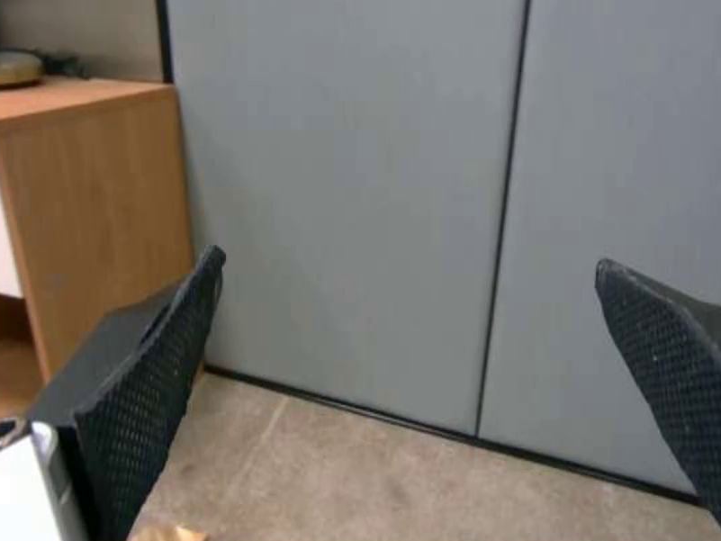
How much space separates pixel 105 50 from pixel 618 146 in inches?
33.41

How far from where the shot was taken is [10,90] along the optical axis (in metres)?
0.66

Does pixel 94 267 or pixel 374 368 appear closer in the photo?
pixel 94 267

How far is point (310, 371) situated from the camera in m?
0.85

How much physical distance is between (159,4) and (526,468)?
84.6cm

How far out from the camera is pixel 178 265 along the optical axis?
81.7 centimetres

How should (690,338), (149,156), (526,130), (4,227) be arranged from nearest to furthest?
(690,338)
(4,227)
(526,130)
(149,156)

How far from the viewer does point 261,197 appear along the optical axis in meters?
0.78

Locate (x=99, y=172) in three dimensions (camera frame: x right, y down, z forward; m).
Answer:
(-0.362, -0.102, 0.622)

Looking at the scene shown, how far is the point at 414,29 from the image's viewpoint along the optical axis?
0.62m

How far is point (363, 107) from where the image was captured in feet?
2.22

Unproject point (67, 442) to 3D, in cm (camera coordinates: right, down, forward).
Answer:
(-4.8, 2.1, 7.2)

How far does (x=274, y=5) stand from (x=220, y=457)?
55.7 centimetres

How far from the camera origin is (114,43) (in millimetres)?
791

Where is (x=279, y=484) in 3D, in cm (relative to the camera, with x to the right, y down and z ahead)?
(-13.0, 25.9, 70.5)

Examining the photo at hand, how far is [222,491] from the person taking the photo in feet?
2.28

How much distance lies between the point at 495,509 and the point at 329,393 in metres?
0.34

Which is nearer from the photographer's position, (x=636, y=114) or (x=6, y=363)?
(x=636, y=114)

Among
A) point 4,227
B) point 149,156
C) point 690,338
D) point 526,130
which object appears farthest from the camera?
point 149,156

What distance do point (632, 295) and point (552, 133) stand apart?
56.1 cm

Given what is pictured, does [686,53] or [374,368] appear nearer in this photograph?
[686,53]

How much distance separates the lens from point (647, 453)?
67.5 centimetres

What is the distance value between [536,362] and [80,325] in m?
0.68
